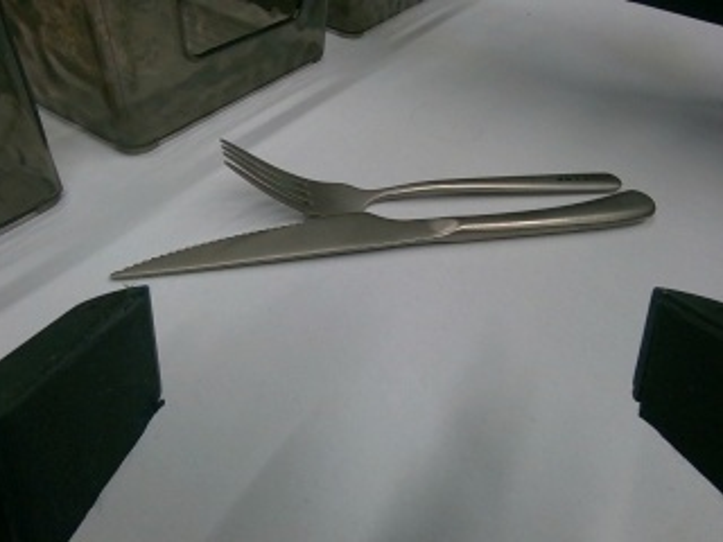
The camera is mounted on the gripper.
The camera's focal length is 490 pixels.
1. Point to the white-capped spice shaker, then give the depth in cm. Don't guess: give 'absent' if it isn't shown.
absent
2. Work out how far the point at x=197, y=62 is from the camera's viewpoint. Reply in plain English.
Looks like 21.4 centimeters.
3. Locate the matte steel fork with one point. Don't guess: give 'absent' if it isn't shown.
x=371, y=193
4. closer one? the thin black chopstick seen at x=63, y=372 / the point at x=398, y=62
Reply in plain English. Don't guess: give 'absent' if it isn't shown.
absent
